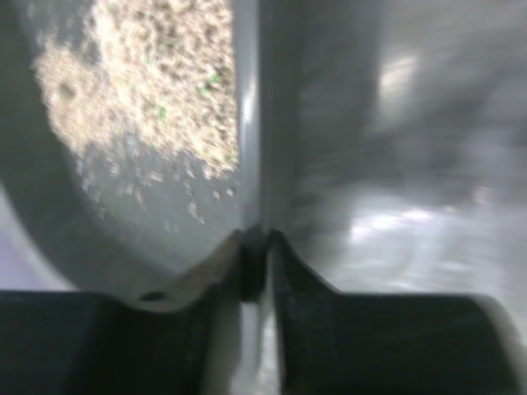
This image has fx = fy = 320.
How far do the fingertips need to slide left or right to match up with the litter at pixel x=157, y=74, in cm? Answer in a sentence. Taken left-right from the claw, the litter at pixel x=157, y=74 is located 6.0 cm left.
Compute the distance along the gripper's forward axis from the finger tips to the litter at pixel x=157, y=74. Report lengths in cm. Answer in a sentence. The remaining forward travel before the fingers are even with the litter at pixel x=157, y=74 is 9.2 cm.
